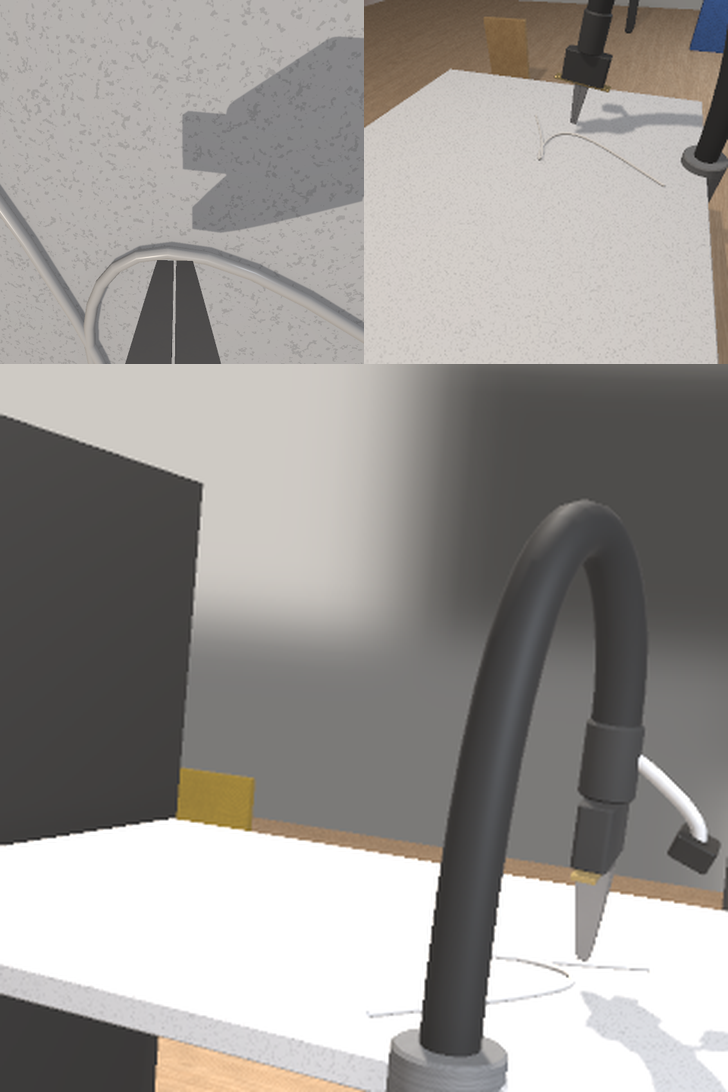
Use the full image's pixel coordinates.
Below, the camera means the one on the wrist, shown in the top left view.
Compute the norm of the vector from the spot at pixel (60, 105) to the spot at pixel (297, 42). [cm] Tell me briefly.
Just about 10.0 cm.
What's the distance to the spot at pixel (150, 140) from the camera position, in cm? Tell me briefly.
That's 15.3 cm.
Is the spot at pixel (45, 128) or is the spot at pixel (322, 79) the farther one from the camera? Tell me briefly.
That would be the spot at pixel (45, 128).
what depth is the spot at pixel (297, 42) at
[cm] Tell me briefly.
Close to 13.0 cm.
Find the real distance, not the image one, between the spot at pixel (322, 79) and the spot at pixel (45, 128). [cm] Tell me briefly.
It comes to 11.9 cm.
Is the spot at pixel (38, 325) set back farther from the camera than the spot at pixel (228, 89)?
yes
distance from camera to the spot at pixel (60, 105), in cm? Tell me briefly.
It's roughly 15.2 cm from the lens.
